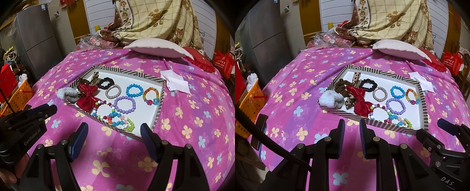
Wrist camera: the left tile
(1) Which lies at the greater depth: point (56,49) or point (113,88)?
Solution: point (56,49)
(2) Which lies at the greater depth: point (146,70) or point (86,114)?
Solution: point (146,70)
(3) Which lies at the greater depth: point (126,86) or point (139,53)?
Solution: point (139,53)
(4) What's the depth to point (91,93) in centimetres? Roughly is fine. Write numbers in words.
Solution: twenty-nine centimetres
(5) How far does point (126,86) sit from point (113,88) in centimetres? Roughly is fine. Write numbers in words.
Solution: five centimetres
